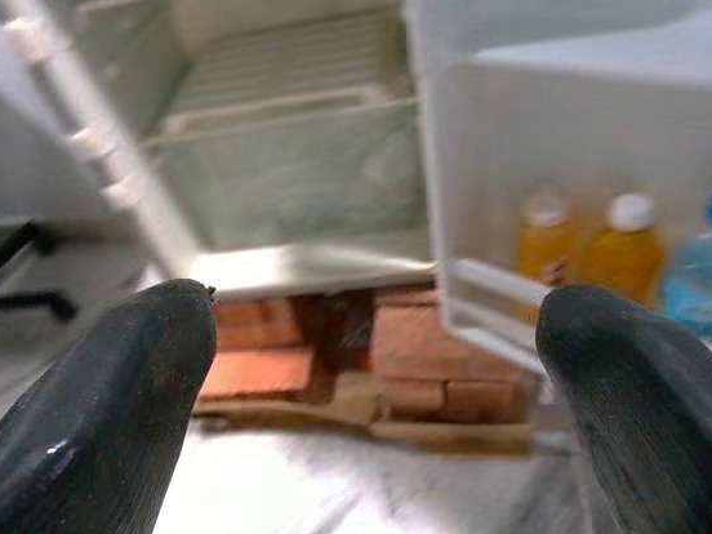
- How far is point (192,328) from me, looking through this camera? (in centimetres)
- About 8.7 centimetres.
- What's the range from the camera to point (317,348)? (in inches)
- About 37.6 inches.
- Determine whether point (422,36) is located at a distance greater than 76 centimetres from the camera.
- No.
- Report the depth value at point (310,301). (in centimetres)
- About 94.5 centimetres.
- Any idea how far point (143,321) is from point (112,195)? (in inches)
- About 26.9 inches.
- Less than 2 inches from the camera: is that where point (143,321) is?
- No.
